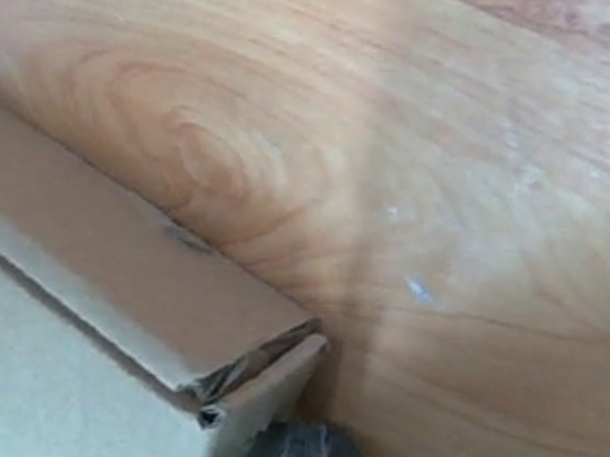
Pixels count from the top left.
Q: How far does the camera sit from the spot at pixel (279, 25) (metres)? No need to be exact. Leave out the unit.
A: 0.12
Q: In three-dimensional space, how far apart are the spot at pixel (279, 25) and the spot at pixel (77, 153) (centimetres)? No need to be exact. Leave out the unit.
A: 5
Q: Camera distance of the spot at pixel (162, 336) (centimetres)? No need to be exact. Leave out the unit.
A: 13
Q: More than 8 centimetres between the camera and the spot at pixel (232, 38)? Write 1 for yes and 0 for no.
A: 1
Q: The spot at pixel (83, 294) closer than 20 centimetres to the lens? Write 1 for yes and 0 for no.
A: 1
